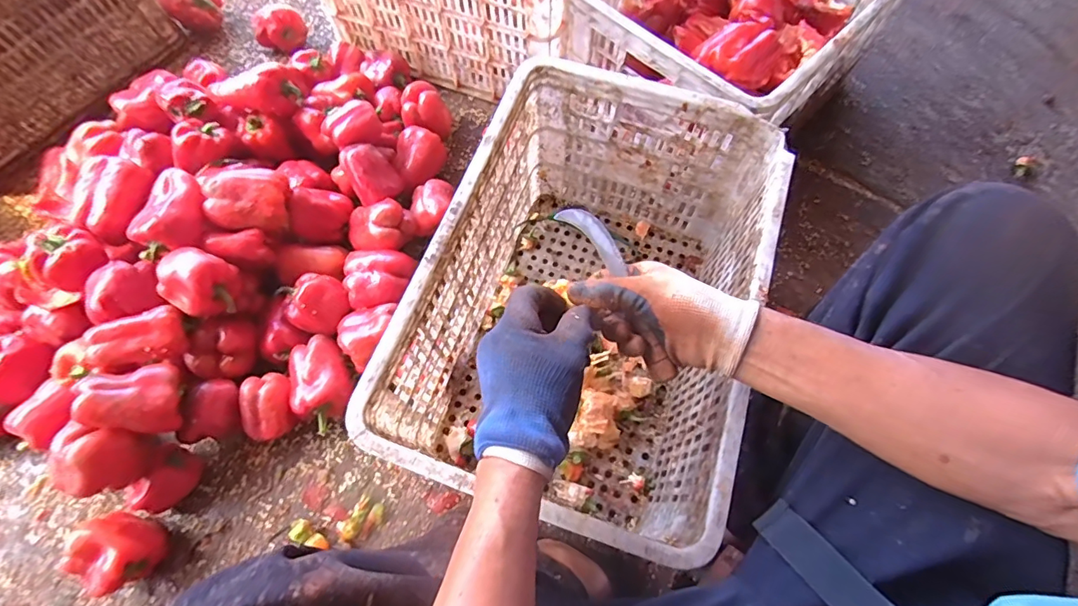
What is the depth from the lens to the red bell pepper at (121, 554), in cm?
63.9
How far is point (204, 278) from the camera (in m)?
0.630
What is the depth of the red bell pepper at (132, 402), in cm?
61.9
